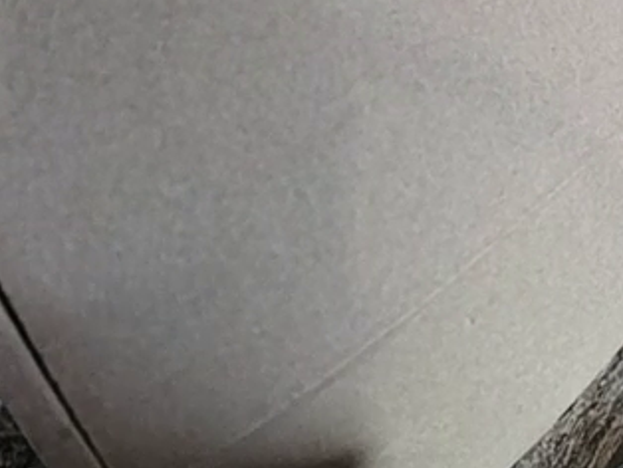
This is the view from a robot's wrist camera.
Give the depth of the spot at x=318, y=18 relative to the camera. [inches]
roughly 3.2 inches
Which is the more faraway one, the spot at x=608, y=244 or the spot at x=86, y=359?
the spot at x=608, y=244
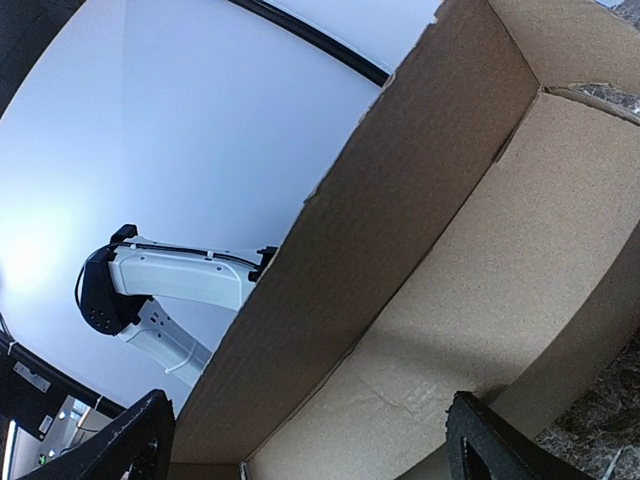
Give the depth of the spot at x=121, y=254 relative to the camera. [inches]
roughly 14.0 inches
Which is the more faraway one, the spot at x=118, y=445 or the spot at x=213, y=107?
the spot at x=213, y=107
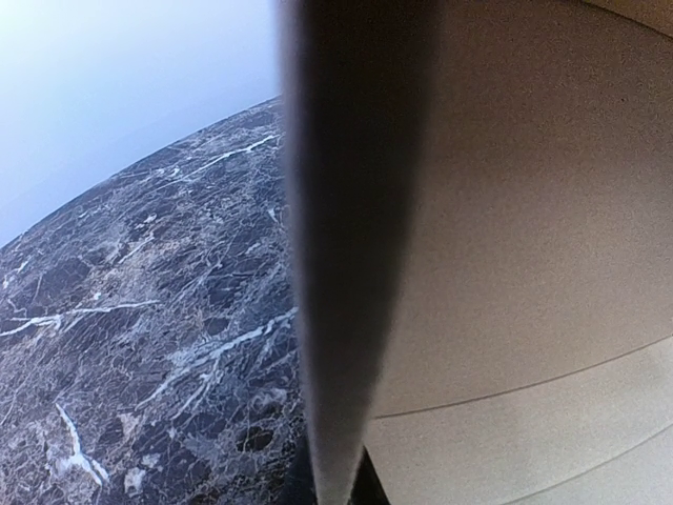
Give the depth of the spot at x=201, y=295 relative to the camera. [inches]
roughly 9.7 inches
Which is the more faraway one, the spot at x=248, y=358 or the spot at x=417, y=412?
the spot at x=248, y=358
